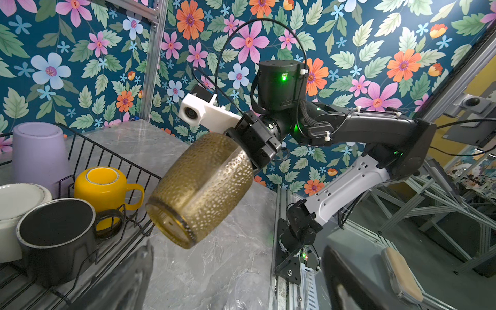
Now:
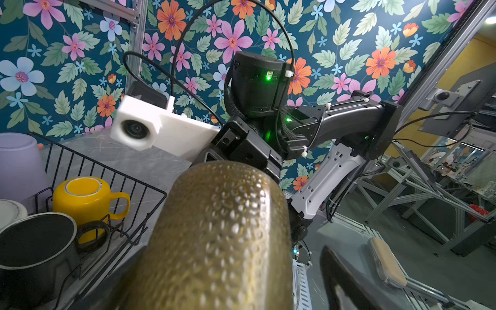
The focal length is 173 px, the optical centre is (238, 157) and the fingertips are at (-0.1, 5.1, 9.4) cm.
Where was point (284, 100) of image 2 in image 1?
[302, 94]
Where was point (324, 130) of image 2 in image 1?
[348, 126]
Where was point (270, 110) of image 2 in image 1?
[291, 104]
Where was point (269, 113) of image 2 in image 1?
[290, 106]
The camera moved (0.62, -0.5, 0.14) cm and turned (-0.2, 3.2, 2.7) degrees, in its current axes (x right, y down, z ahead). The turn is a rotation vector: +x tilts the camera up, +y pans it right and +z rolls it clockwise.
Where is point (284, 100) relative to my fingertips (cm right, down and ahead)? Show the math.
Match in image 1: (302, 94)
Lens distortion: small
With the camera's turn undone = (302, 94) rotated by (0.2, -3.2, -2.7) degrees = (288, 92)
Shift in y = 92 - 100 = -8 px, too small to triangulate
Estimated depth ≈ 22.2 cm
Right of the camera ≈ 5.9 cm
Down from the camera ≈ -6.8 cm
From the fingertips = (right, down, depth) - fingertips = (5.9, -6.8, 22.2) - (-0.1, 5.1, 9.4) = (6.0, -11.9, 12.8) cm
Between the fingers? no
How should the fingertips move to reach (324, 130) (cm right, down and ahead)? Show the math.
Match in image 1: (348, 126)
Lens distortion: small
With the camera's turn undone = (348, 126) rotated by (0.2, -3.2, -2.7) degrees = (333, 122)
Shift in x = 333 - 324 = 9 px, too small to triangulate
Estimated depth ≈ 26.8 cm
Right of the camera ≈ 13.4 cm
Down from the camera ≈ -3.9 cm
From the fingertips = (right, down, depth) - fingertips = (13.4, -3.9, 26.8) - (-0.1, 5.1, 9.4) = (13.5, -9.0, 17.4) cm
Between the fingers? no
